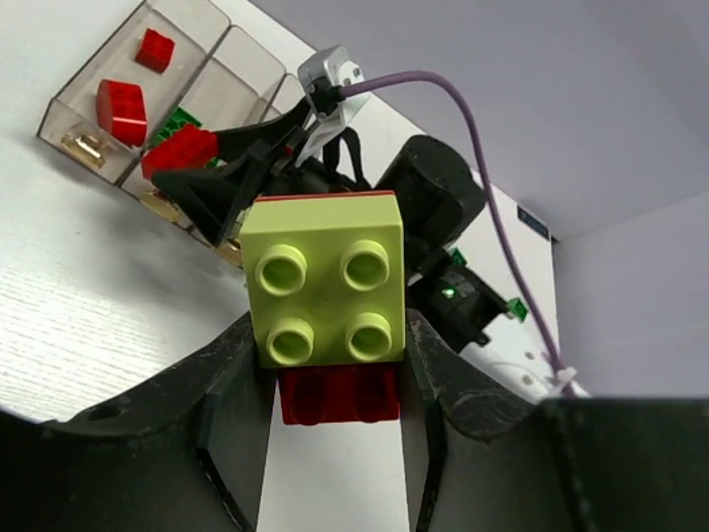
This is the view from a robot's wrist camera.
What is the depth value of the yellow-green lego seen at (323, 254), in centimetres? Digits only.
10.2
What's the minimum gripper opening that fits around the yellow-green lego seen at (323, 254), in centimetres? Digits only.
3.1
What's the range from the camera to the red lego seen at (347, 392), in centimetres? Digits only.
12.3
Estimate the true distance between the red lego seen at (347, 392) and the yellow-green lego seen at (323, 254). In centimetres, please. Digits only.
3.8
